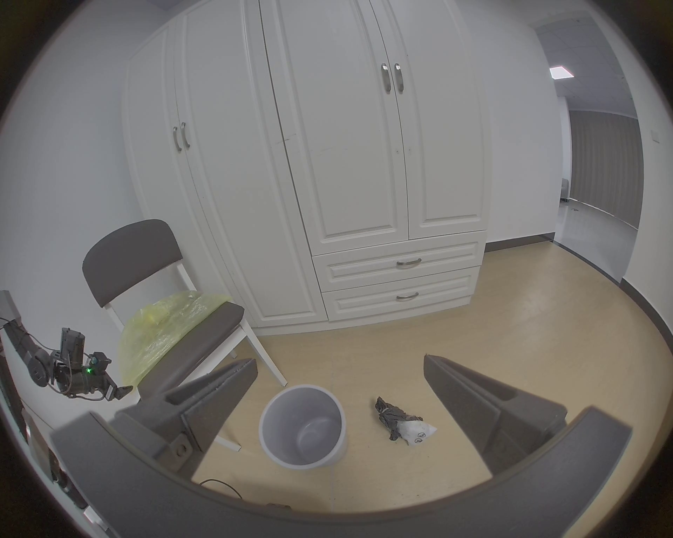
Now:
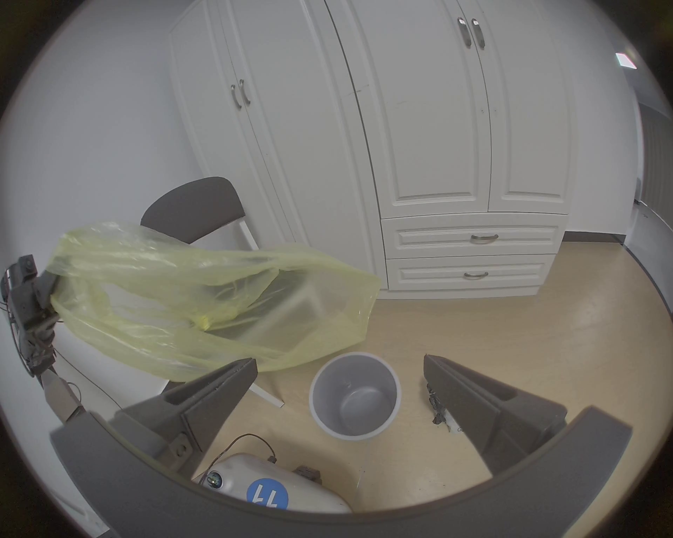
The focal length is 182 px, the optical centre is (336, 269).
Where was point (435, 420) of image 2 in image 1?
[392, 437]
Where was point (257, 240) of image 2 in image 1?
[195, 282]
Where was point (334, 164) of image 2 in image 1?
[265, 207]
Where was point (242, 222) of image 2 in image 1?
[180, 265]
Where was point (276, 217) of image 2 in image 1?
[213, 259]
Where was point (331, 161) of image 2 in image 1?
[262, 205]
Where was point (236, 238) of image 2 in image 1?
[175, 282]
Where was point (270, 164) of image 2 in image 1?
[206, 207]
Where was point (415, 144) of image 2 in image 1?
[338, 187]
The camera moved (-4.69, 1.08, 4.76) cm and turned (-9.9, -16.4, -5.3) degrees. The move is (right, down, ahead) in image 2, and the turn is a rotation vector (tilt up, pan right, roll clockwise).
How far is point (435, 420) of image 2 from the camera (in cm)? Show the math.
Match in image 1: (392, 437)
Lens distortion: too large to triangulate
Depth ≈ 42.8 cm
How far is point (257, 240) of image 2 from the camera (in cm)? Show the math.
Match in image 1: (195, 282)
Lens distortion: too large to triangulate
Depth ≈ 90.4 cm
